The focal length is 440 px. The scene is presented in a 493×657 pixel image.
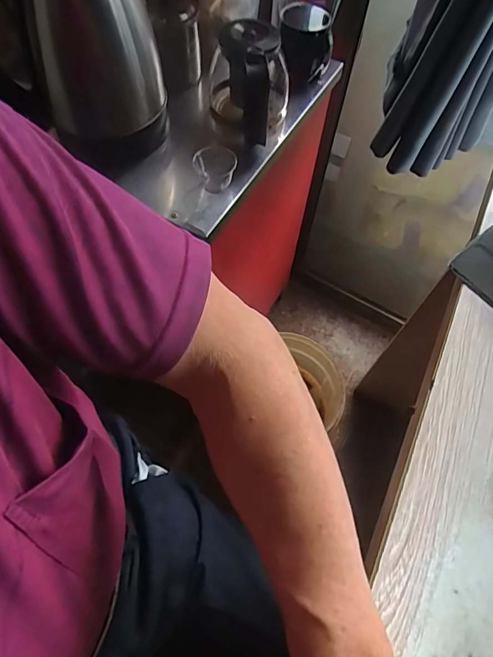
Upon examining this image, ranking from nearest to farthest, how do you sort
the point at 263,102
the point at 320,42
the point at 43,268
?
the point at 43,268 → the point at 263,102 → the point at 320,42

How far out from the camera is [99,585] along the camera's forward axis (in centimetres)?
34.6

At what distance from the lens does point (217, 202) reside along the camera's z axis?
577 mm

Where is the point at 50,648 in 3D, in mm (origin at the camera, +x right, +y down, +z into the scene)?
(-130, 213, 294)

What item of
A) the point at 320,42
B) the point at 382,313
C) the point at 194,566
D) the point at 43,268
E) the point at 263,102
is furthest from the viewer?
the point at 382,313

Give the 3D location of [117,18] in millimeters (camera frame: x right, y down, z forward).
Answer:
(-137, -328, 469)

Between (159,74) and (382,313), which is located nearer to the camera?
(159,74)

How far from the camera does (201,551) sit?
47.9cm

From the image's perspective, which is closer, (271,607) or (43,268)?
(43,268)

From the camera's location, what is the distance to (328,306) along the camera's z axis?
4.243 feet

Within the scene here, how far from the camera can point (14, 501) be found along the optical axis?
0.798 ft

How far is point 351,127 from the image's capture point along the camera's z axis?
1153mm

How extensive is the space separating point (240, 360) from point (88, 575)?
20.4 cm

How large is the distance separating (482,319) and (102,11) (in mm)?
499

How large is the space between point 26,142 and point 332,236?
120.4cm

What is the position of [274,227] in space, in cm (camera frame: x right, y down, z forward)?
(7.9, -28.3, 124.4)

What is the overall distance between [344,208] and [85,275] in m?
1.144

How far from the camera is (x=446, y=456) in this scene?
0.375m

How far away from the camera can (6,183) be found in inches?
7.82

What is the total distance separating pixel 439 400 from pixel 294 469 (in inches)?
7.39

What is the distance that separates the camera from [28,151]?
0.682ft

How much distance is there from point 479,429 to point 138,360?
30.4cm

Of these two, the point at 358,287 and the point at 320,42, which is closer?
the point at 320,42
